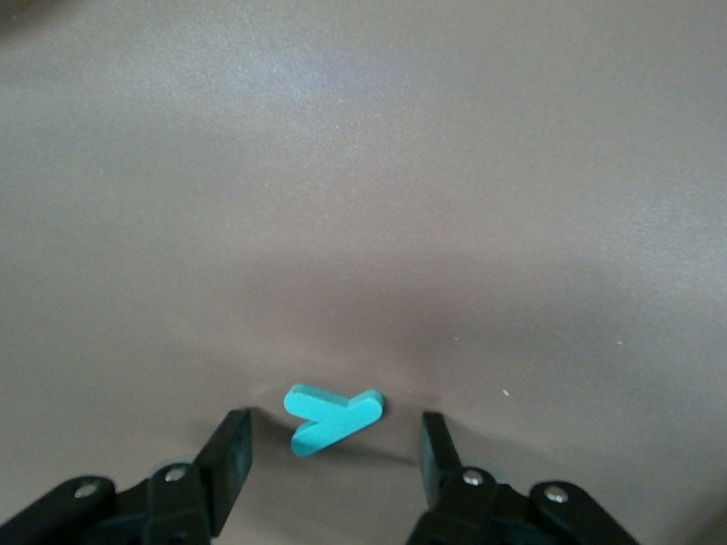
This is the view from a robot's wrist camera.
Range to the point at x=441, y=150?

roughly 13.8 cm

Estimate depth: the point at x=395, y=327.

roughly 14.8 cm

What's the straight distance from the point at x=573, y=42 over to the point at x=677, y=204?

roughly 5.9 cm

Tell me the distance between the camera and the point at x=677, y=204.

roughly 13.5 cm

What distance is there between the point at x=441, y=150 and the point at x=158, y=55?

roughly 9.6 cm

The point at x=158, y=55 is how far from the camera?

roughly 14.1 cm

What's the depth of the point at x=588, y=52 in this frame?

roughly 13.0 cm

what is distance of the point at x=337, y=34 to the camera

roughly 13.5 cm

